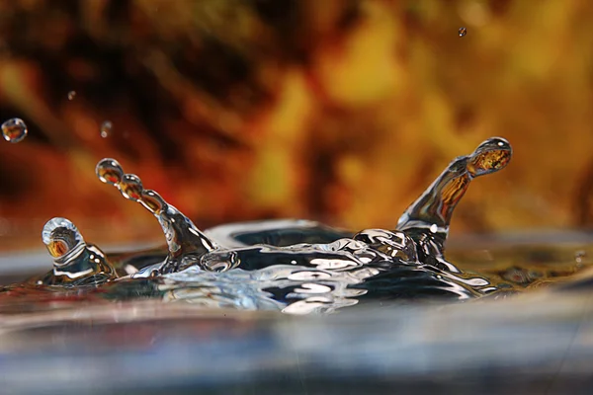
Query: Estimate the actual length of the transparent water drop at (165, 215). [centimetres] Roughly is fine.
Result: About 2 cm
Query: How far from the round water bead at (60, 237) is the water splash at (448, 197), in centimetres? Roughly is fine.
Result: About 5 cm
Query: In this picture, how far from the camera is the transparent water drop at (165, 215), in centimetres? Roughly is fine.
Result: About 13 cm
